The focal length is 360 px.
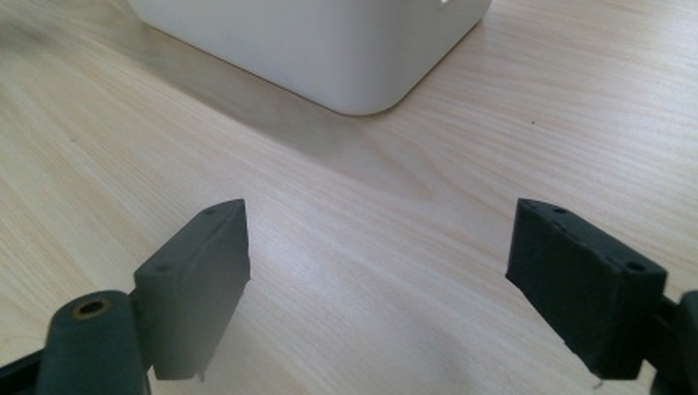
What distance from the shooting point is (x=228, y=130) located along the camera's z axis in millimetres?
221

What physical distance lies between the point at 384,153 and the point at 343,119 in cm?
3.8

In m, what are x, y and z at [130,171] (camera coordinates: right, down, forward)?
(-0.126, -0.014, 0.206)

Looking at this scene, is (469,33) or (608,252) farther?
(469,33)

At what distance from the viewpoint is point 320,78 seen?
0.201 m

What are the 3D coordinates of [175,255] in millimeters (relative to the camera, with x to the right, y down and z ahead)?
(-34, 12, 70)

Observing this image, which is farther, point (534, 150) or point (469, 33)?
point (469, 33)

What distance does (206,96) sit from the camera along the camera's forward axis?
243 millimetres

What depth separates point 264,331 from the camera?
0.148 metres

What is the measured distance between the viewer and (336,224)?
177mm

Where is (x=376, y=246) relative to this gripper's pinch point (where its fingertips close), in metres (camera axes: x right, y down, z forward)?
(0.004, 0.017, 0.056)

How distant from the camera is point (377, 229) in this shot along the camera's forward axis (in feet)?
0.570

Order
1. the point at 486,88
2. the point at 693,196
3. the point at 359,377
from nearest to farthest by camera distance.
the point at 359,377 < the point at 693,196 < the point at 486,88

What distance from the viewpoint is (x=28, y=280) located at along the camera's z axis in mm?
169

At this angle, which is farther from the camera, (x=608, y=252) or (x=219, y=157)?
(x=219, y=157)

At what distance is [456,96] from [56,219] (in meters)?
0.240

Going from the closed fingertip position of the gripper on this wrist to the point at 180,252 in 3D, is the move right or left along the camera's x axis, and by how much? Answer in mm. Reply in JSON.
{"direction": "left", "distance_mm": 42}

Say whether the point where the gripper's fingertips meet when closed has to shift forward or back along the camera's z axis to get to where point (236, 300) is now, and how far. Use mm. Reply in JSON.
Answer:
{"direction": "back", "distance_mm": 22}

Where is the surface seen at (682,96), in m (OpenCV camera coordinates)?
(0.203, -0.061, 0.216)

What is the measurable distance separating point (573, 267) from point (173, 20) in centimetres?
29.1

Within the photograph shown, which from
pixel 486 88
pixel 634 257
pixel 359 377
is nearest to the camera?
pixel 634 257

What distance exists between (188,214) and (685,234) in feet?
0.783

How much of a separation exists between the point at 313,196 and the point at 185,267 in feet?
0.402

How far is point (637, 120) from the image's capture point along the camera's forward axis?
0.678ft

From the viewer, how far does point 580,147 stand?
19.7cm

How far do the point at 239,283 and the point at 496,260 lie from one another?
0.117 metres

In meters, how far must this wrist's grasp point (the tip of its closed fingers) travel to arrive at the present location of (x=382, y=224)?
0.064
